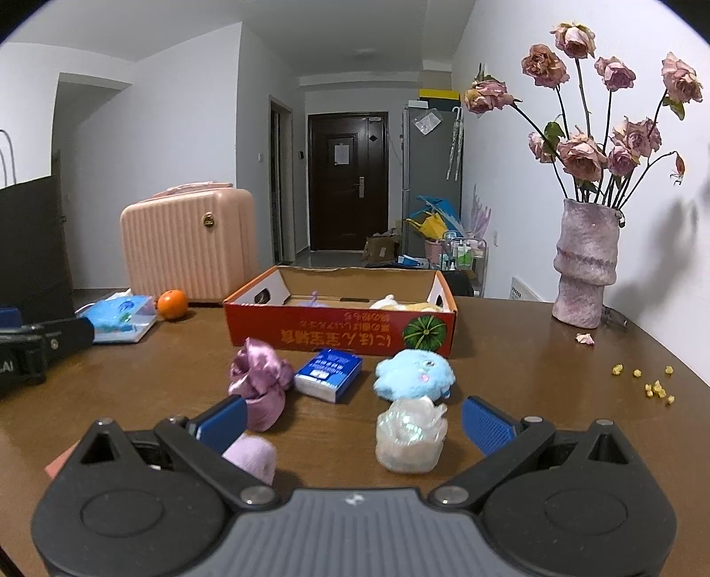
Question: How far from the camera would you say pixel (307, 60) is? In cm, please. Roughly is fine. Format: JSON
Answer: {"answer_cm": 319}

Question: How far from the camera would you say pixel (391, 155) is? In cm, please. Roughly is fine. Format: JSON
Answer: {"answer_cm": 437}

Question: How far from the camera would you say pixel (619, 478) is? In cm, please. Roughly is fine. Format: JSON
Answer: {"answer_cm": 5}

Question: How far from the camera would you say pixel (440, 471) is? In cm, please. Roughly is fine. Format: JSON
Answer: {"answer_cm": 26}

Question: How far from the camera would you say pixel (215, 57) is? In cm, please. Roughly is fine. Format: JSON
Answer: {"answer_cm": 211}

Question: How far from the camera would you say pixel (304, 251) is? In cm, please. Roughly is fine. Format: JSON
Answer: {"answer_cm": 494}

